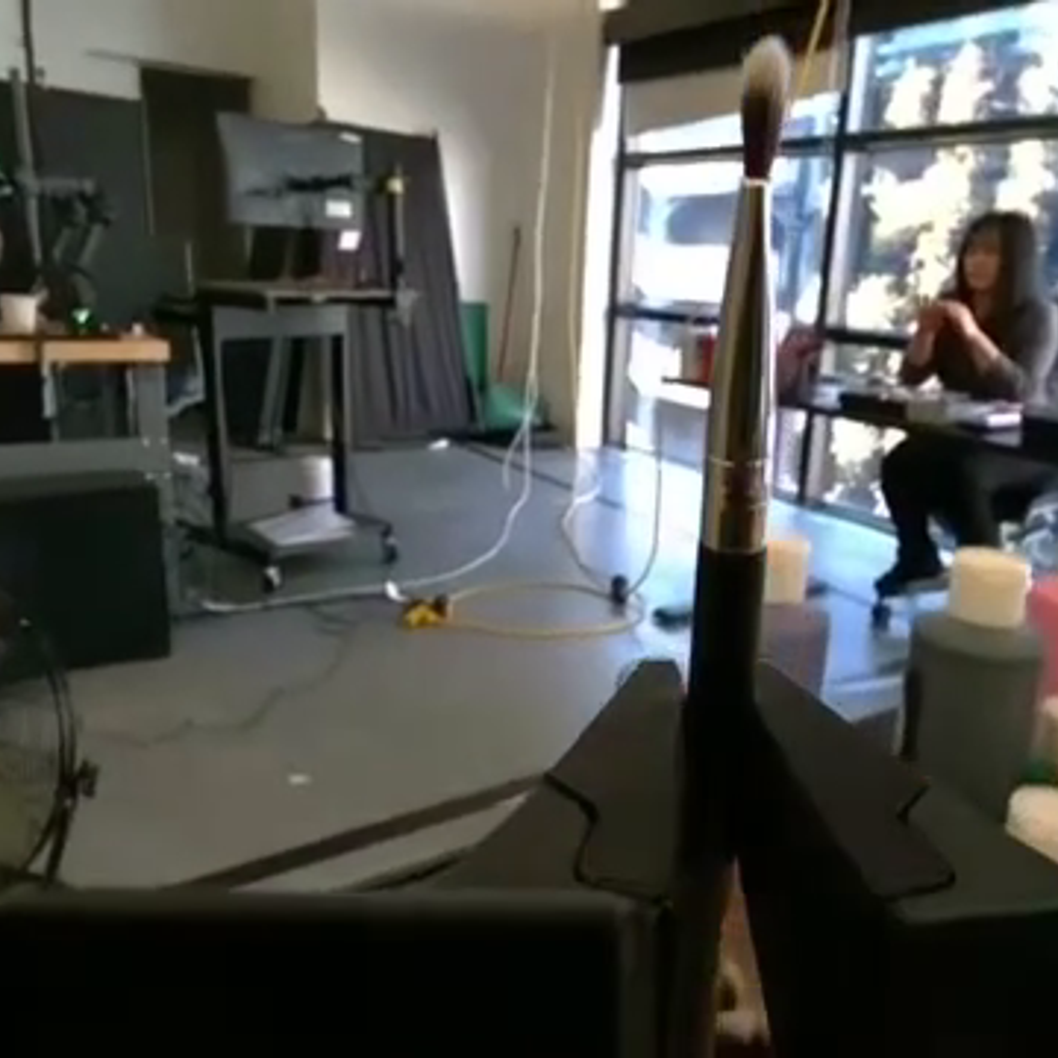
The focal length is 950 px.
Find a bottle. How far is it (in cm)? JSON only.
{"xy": [971, 677], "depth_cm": 33.7}
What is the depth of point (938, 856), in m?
0.063
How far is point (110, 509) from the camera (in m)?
2.464
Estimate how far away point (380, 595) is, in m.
3.149
